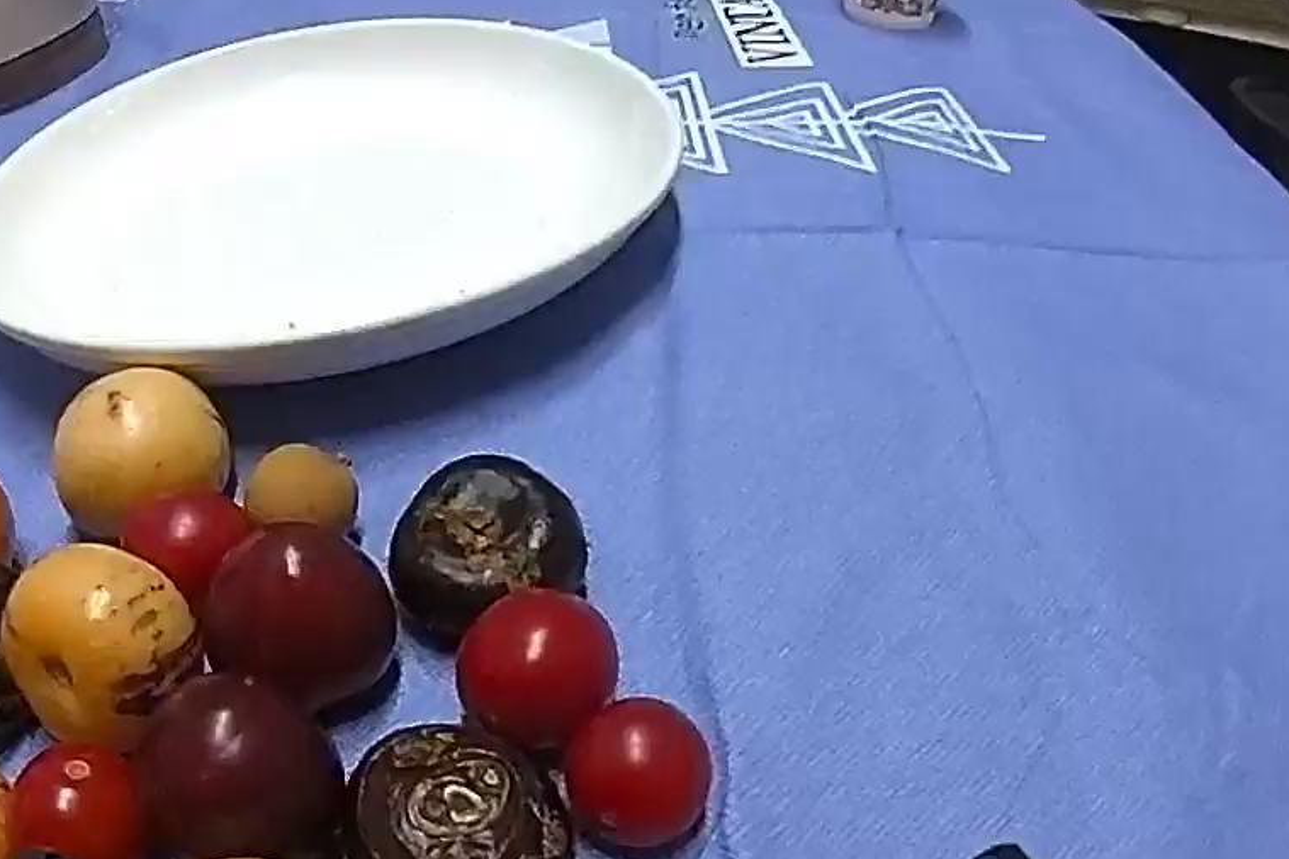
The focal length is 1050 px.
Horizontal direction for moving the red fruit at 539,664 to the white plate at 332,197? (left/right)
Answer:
Left
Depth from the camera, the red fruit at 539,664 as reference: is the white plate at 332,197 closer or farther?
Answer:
Farther
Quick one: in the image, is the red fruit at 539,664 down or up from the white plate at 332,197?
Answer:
Down
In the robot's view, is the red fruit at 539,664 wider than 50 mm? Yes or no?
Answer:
No
